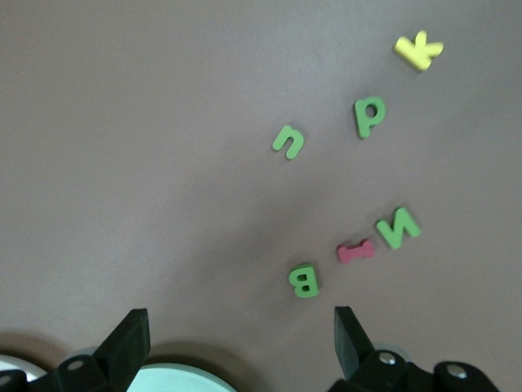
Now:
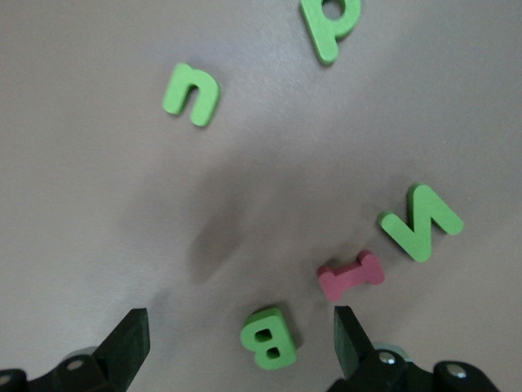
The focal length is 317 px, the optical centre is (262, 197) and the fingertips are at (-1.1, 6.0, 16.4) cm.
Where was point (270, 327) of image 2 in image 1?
[306, 273]
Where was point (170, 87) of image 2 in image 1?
[278, 136]
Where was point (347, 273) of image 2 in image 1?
[354, 249]
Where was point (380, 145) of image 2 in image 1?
[383, 184]
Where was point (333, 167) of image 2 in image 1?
[355, 191]
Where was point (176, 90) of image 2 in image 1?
[281, 138]
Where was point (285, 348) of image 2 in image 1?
[313, 286]
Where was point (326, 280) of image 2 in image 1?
[342, 252]
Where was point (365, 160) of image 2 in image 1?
[374, 190]
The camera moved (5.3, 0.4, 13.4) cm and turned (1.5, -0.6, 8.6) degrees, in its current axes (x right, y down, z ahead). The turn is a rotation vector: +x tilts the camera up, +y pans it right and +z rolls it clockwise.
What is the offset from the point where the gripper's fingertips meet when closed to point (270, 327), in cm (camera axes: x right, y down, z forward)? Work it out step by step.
Same point in image 1: (306, 273)
Lens distortion: small
With the camera's turn undone = (306, 273) rotated by (-1.5, 0.6, -8.6) degrees = (321, 274)
Disparity in y = 274 − 327 = -53 px
Pixels from centre = 274 − 197 = 77 px
Depth = (focal length × move down − pixels from centre × move ahead) / disparity = (317 × 0.4 − 77 × 13.4) / (-53) = (126.8 − 1031.8) / (-53) = -905 / (-53) = 17.1 cm
Right of the camera = (x − centre x) × depth / focal length = (270 − 262) × 17.1 / 317 = 0.4 cm
Down from the camera = (y − centre y) × depth / focal length = (327 − 197) × 17.1 / 317 = 7.0 cm
Offset = (right, down, depth) − fingertips = (0.4, 7.0, 17.1) − (-1.1, 6.0, 16.4) = (1.5, 1.0, 0.7) cm
Would the fingertips close on that exact spot? maybe
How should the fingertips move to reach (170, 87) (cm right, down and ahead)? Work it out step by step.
Same point in image 1: (278, 136)
Lens distortion: small
With the camera's turn undone = (278, 136) rotated by (-1.5, 0.6, -8.6) degrees = (273, 143)
Disparity in x = 273 − 170 = 103 px
Pixels from centre = 273 − 262 = 11 px
Depth = (focal length × move right − pixels from centre × move ahead) / disparity = (317 × 5.3 − 11 × 13.4) / 103 = (1680.1 − 147.4) / 103 = 1532.7 / 103 = 14.9 cm
Right of the camera = (x − centre x) × depth / focal length = (170 − 262) × 14.9 / 317 = -4.3 cm
Down from the camera = (y − centre y) × depth / focal length = (87 − 197) × 14.9 / 317 = -5.2 cm
Offset = (right, down, depth) − fingertips = (-4.3, -5.2, 14.9) − (-1.1, 6.0, 16.4) = (-3.2, -11.2, -1.5) cm
Would the fingertips close on that exact spot? no
